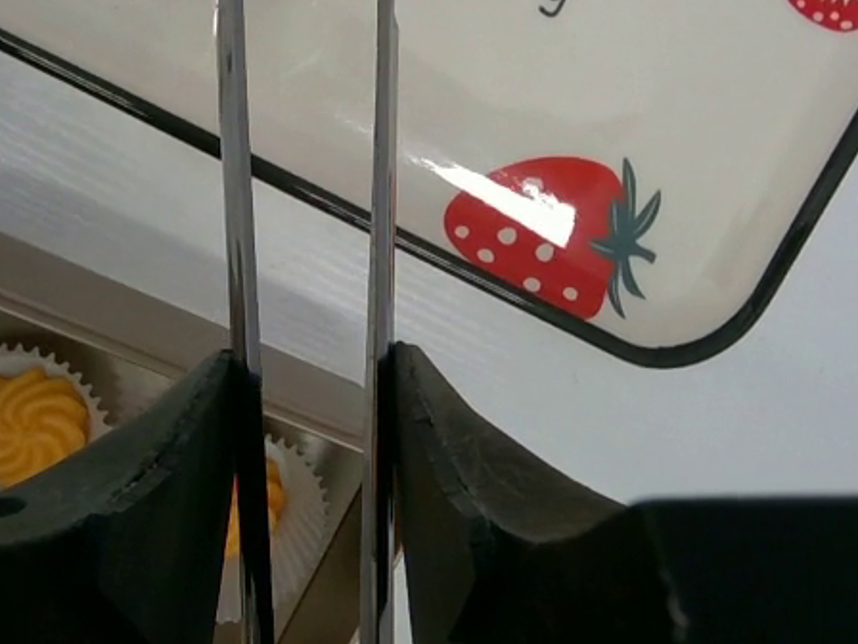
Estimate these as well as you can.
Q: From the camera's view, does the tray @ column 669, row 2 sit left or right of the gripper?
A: right
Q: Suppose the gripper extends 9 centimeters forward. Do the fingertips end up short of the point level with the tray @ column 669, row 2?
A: yep
